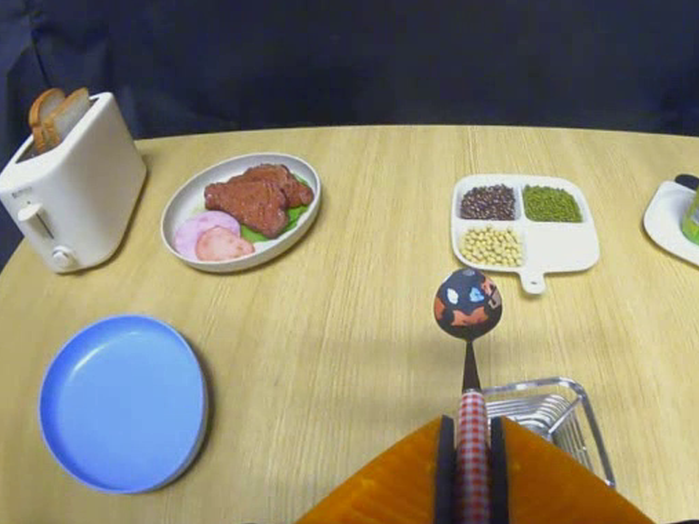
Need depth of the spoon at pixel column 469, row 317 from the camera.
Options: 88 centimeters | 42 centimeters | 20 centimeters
20 centimeters
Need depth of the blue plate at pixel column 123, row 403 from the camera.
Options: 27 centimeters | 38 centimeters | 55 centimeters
38 centimeters
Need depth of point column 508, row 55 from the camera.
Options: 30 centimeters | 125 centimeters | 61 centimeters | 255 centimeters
61 centimeters
